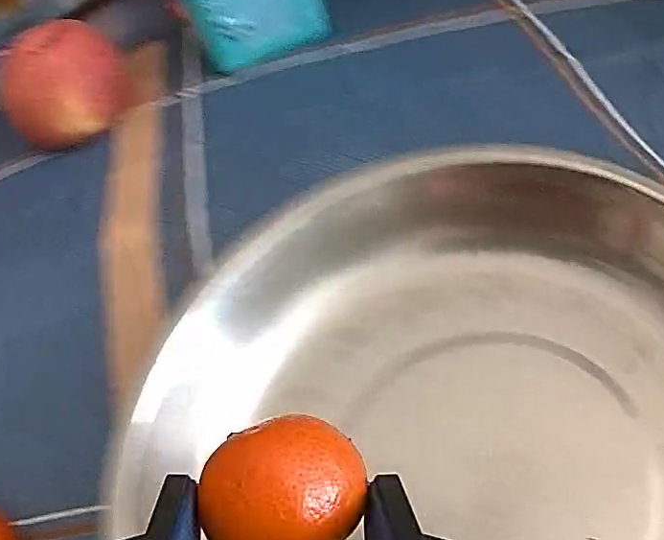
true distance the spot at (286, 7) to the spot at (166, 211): 6 inches
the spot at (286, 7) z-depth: 12 inches
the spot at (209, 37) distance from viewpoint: 12 inches
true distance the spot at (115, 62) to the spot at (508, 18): 9 inches
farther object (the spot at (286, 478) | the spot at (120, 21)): the spot at (120, 21)
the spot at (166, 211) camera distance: 10 inches
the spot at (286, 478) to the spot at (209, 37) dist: 11 inches
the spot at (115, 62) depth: 12 inches
